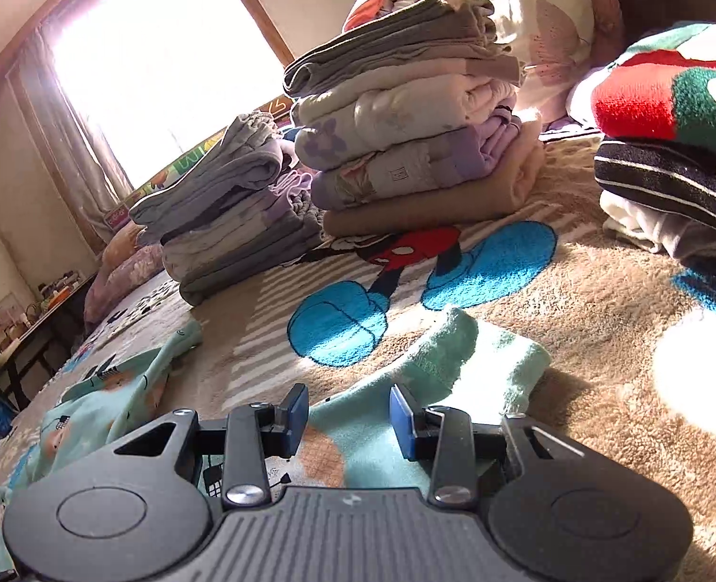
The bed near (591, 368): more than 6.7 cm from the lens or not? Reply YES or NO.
YES

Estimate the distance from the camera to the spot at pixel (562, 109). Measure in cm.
about 40.7 cm

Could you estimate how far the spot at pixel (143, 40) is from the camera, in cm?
about 127.7 cm

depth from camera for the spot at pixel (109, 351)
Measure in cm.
about 55.2 cm

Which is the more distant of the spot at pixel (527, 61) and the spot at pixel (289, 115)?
the spot at pixel (289, 115)

